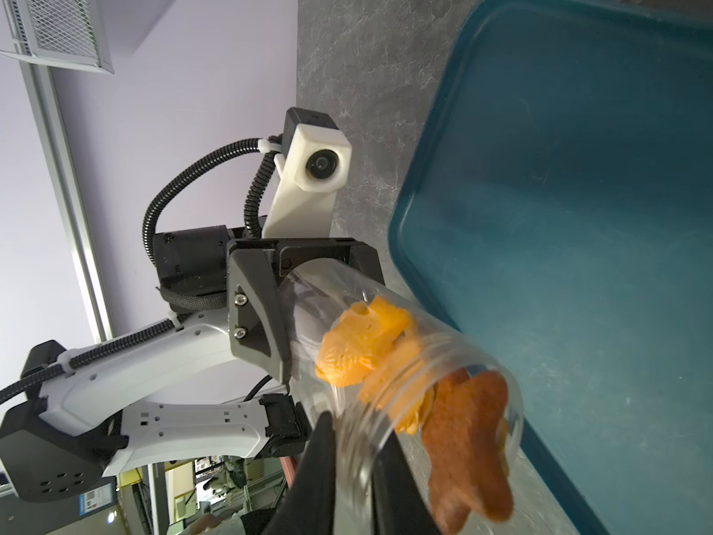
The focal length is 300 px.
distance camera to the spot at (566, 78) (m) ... 0.171
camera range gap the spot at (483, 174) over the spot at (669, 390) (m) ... 0.076
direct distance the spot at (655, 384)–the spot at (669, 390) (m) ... 0.005
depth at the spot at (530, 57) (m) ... 0.187
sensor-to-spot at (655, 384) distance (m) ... 0.156
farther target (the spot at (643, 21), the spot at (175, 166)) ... spot at (175, 166)
